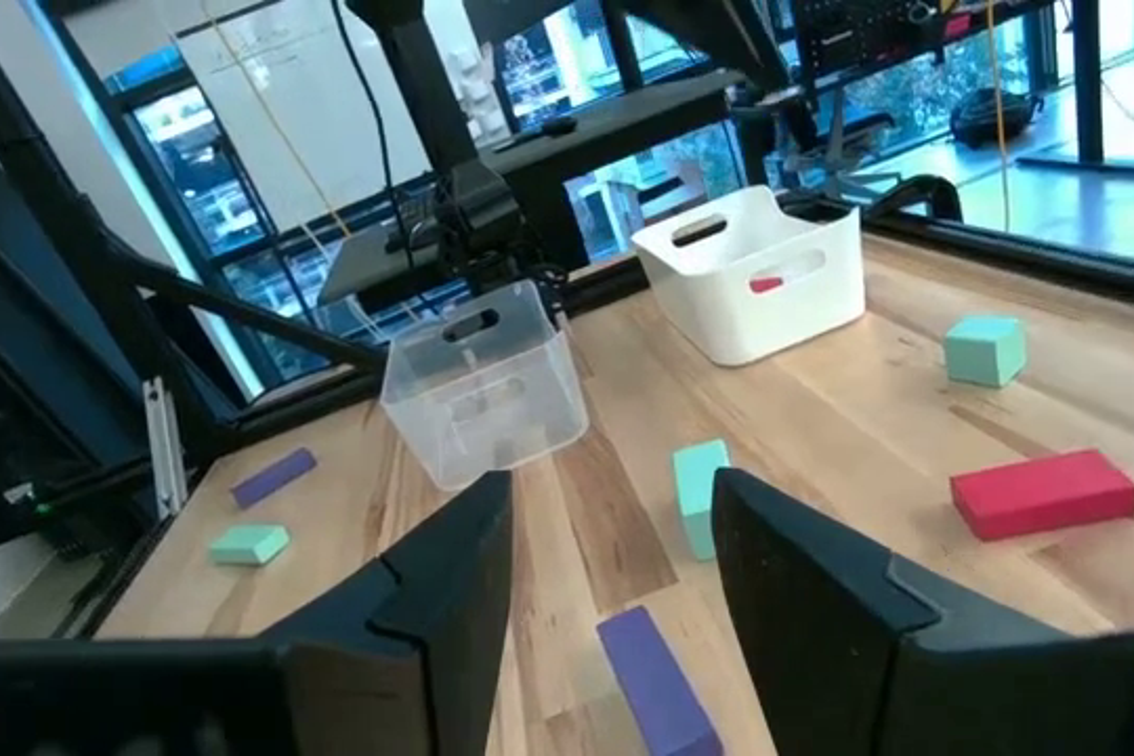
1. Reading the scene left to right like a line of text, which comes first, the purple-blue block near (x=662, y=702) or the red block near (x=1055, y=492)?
the purple-blue block
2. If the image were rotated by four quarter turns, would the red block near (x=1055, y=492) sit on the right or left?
right
